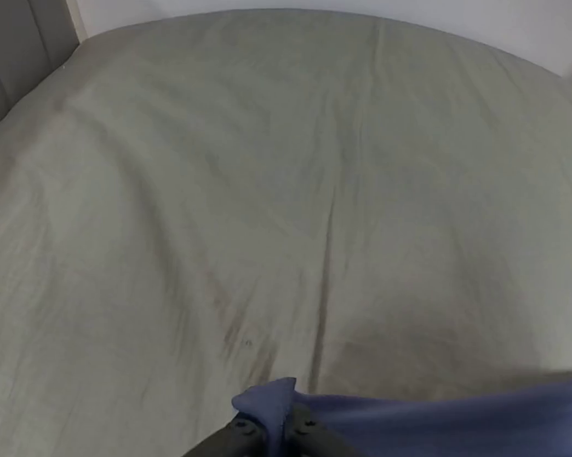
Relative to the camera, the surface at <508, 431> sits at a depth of 5 inches.
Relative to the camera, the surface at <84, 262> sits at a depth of 8 inches.
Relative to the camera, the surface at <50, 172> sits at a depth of 10 inches.
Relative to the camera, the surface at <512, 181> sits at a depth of 10 inches.
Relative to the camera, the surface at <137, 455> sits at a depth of 5 inches.
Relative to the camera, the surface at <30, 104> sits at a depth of 15 inches.
